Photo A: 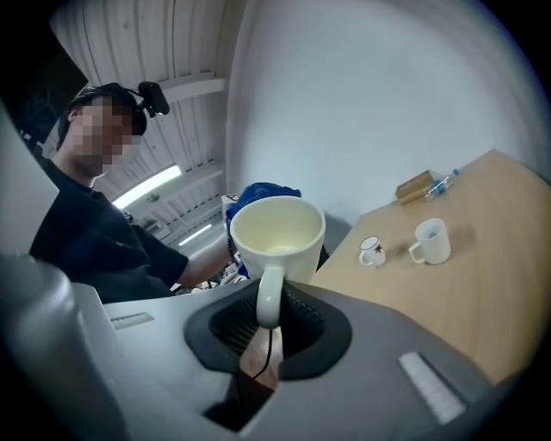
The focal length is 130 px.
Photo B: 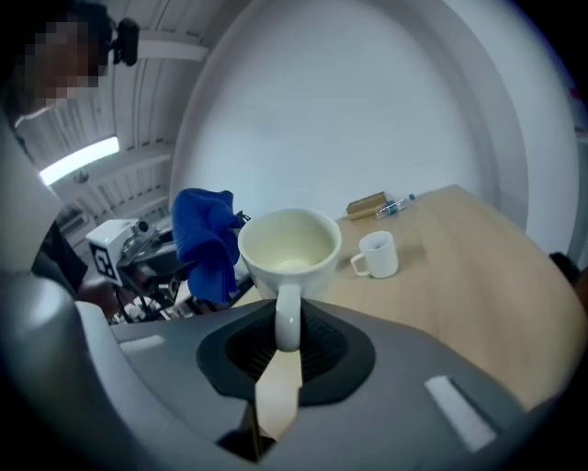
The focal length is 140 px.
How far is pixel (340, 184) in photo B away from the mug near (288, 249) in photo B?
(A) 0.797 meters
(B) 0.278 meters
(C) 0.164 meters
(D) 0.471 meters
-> A
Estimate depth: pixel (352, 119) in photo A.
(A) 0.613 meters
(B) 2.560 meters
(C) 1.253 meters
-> A
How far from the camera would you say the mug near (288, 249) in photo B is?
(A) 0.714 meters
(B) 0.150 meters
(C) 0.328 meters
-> B
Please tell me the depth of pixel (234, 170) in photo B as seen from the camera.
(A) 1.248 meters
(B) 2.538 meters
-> A
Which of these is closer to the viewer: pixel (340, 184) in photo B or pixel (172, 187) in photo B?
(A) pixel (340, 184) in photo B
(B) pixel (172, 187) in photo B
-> A
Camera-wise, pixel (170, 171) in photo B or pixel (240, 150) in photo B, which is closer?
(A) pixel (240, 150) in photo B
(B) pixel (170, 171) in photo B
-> A
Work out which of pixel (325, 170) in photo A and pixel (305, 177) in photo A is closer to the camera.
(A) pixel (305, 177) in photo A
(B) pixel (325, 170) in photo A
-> B
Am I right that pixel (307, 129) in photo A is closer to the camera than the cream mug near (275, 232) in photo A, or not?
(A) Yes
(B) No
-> B
